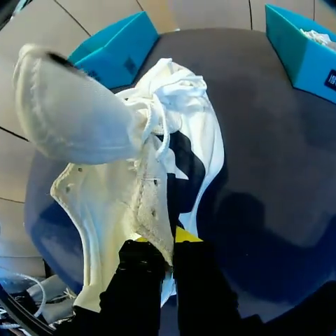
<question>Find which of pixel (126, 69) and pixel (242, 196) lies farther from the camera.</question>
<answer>Pixel (126, 69) is deeper.</answer>
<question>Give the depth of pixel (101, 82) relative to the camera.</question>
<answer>Estimated at 350 millimetres.</answer>
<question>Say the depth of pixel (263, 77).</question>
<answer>Depth: 232 millimetres.</answer>
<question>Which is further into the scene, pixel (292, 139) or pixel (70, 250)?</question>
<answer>My answer is pixel (70, 250).</answer>
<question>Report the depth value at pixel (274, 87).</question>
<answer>Estimated at 218 millimetres.</answer>
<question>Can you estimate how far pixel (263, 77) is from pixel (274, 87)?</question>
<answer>About 36 millimetres apart.</answer>
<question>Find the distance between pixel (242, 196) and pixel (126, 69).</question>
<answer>Just about 392 millimetres.</answer>
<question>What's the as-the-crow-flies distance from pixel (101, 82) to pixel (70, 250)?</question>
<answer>482 millimetres</answer>
